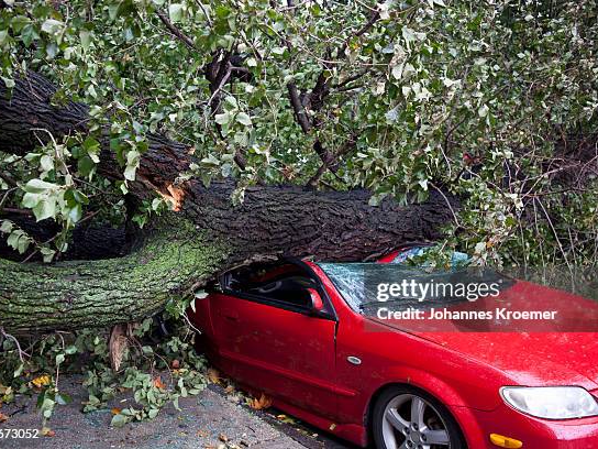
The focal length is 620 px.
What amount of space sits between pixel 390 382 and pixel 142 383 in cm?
180

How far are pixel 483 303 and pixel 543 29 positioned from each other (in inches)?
163

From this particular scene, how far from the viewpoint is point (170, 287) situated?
425cm

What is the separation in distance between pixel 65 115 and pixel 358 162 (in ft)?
6.69

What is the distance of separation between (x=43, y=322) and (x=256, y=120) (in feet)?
6.25

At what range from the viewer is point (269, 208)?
4.94 metres

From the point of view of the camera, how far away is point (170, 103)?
428 cm

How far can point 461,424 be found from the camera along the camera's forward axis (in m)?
3.20

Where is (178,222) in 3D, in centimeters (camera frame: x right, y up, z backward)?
(-89, 1, -454)

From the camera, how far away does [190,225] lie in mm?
4553

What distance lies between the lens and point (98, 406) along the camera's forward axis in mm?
4295

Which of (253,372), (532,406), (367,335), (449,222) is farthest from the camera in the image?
(449,222)

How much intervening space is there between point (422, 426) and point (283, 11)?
2623 millimetres

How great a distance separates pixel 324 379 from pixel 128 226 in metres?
2.13

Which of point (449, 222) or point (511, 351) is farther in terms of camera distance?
point (449, 222)

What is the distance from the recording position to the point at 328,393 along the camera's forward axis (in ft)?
13.1

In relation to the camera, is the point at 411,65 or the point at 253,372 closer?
the point at 411,65

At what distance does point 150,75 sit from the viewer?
5.49 metres

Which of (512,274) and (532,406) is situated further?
(512,274)

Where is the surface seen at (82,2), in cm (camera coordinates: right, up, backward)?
(-109, 111, -310)

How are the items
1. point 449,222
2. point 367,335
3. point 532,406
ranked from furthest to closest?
point 449,222, point 367,335, point 532,406

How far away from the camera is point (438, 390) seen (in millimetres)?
3294

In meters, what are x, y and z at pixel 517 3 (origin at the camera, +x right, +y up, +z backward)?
(2.40, 2.43, -6.76)
